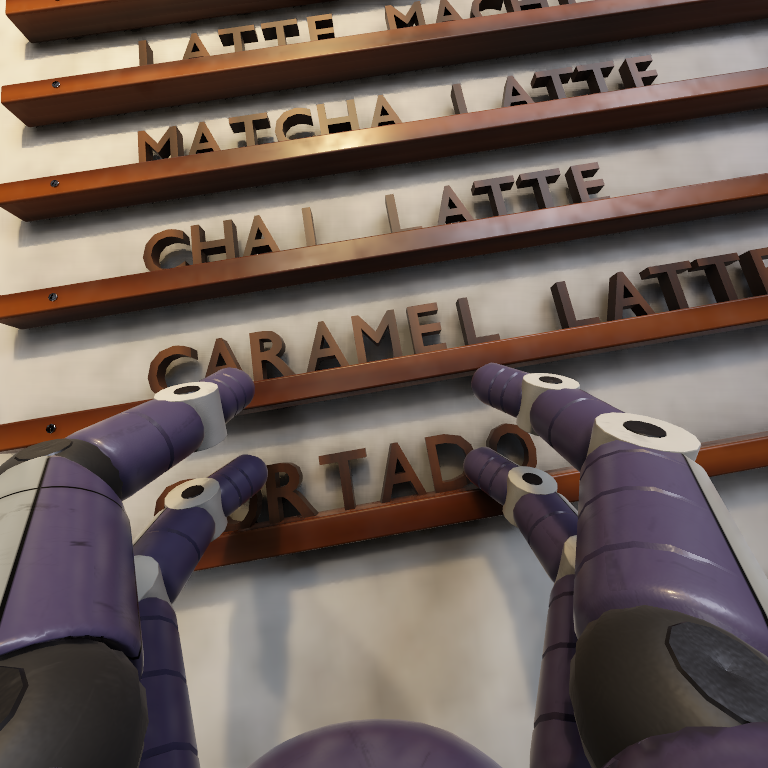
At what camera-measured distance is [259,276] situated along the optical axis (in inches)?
9.59

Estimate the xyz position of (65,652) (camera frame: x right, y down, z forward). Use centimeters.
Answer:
(-4.6, 3.9, 4.6)

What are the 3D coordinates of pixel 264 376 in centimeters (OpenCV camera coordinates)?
(-9.2, -0.6, 24.0)

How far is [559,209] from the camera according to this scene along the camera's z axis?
25.1 centimetres

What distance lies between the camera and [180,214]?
28.0cm

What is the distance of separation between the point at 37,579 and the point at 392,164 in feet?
1.10

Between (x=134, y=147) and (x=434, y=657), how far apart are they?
0.50 metres

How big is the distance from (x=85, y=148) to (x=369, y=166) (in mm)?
268

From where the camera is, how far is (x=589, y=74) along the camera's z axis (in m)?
0.29

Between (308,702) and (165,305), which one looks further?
(165,305)

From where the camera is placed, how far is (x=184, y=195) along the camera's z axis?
27.8 cm

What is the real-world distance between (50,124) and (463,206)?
1.306ft

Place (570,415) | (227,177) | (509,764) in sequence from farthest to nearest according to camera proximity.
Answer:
(227,177), (509,764), (570,415)

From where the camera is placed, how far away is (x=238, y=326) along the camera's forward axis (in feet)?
0.86

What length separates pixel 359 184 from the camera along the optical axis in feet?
0.93

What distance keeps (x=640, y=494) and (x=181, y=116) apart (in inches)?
17.33

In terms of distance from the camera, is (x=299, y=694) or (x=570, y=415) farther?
(x=299, y=694)

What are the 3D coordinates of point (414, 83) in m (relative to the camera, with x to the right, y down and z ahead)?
(0.030, -0.291, 0.303)

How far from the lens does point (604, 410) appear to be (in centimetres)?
12.0

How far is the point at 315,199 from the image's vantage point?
0.28m

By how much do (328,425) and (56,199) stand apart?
296mm

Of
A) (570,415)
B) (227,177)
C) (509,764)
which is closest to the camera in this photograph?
(570,415)

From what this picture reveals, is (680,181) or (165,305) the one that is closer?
(165,305)
